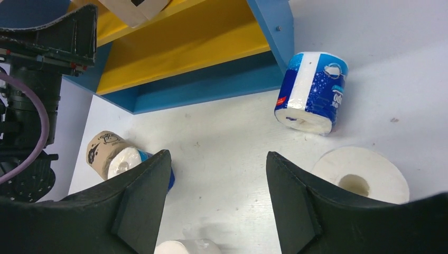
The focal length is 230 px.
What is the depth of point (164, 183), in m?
0.135
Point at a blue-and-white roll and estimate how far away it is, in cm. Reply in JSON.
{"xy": [312, 90], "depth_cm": 36.0}
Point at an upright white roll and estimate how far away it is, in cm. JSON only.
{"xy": [362, 174], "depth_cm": 28.8}
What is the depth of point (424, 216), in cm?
3.8
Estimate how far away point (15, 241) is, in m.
0.041
